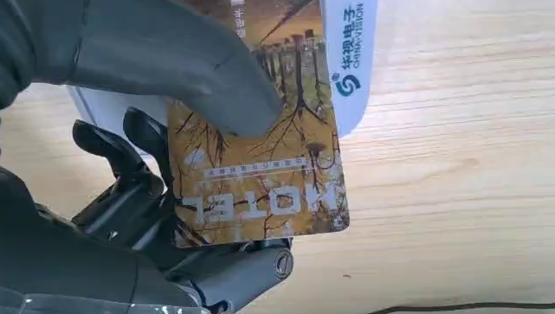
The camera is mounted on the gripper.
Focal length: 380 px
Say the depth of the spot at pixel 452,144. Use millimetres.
~220mm.
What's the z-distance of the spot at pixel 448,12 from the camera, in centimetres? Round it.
~17cm.
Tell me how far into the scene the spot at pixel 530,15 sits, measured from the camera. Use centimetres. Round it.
~17cm.
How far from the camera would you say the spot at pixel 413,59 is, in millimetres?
~184mm.
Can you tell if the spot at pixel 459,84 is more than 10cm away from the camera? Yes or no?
Yes.
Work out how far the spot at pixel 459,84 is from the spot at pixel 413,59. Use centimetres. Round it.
~3cm.
